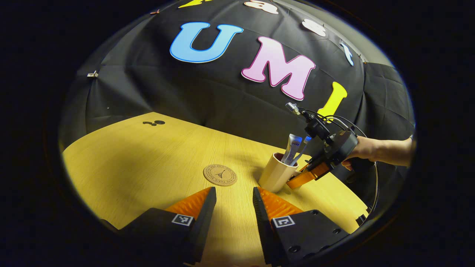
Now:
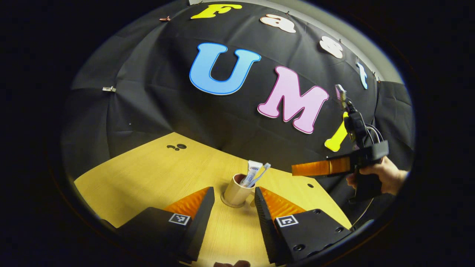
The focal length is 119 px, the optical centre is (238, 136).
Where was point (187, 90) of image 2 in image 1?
[167, 65]
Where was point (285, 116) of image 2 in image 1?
[272, 81]
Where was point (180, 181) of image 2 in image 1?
[153, 153]
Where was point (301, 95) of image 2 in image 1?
[287, 61]
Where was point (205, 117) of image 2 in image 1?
[185, 89]
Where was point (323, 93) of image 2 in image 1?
[309, 62]
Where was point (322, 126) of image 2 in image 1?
[312, 94]
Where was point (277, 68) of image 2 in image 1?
[260, 38]
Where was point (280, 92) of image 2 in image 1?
[265, 58]
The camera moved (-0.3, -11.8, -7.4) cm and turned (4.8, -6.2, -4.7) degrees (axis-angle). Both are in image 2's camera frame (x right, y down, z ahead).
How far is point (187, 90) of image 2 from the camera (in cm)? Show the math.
Match in image 1: (167, 65)
Lens distortion: too large to triangulate
Estimated depth ≈ 53.2 cm
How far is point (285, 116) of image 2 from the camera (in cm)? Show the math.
Match in image 1: (272, 81)
Lens distortion: too large to triangulate
Estimated depth ≈ 57.7 cm
